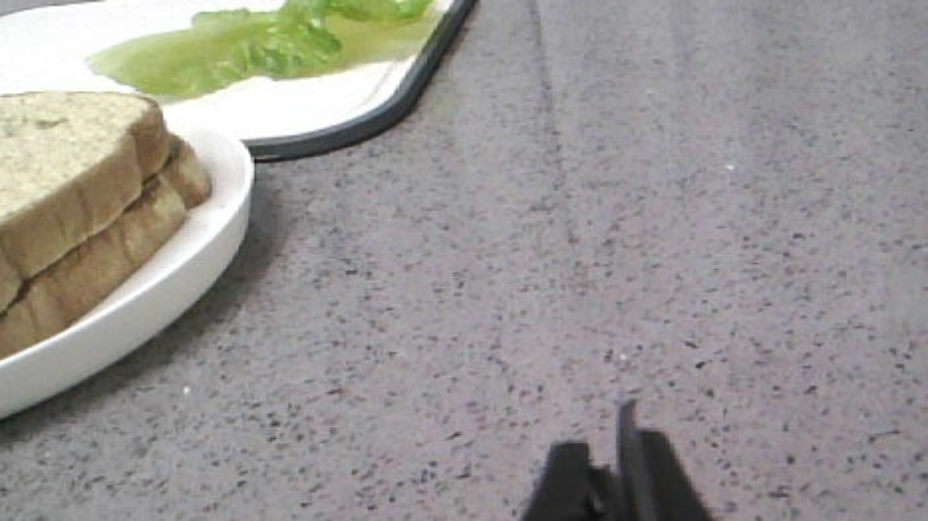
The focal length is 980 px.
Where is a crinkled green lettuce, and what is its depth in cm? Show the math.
Location: (328, 28)
Endpoints: (103, 74), (428, 7)
Span in pixels = √((428 - 103)² + (74 - 7)²) = 332 px
Actual span ≈ 14.6 cm
Depth = focal length × actual span / span in pixels = 980 × 14.6 / 332 = 43.1 cm
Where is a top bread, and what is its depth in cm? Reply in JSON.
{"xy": [58, 164], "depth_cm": 30.0}
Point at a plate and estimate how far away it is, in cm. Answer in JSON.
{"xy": [183, 269], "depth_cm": 27.6}
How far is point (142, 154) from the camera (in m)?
0.322
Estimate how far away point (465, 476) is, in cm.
22.0
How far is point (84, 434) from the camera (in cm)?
24.9
